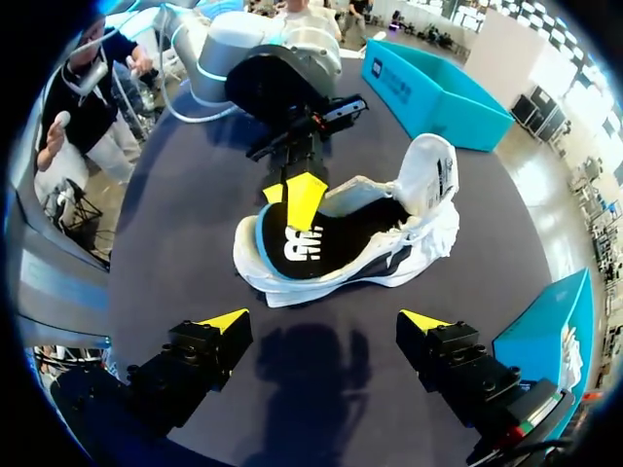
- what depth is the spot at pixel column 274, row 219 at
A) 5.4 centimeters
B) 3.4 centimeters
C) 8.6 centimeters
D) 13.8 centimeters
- D
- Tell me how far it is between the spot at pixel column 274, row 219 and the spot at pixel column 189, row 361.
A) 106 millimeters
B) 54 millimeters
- A
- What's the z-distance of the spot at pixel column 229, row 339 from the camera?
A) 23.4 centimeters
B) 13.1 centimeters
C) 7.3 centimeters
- C
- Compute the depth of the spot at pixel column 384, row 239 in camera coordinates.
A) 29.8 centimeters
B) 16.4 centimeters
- B
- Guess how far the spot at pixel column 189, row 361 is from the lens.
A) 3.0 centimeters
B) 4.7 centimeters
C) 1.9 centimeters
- B
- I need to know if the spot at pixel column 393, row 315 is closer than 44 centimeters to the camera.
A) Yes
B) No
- A
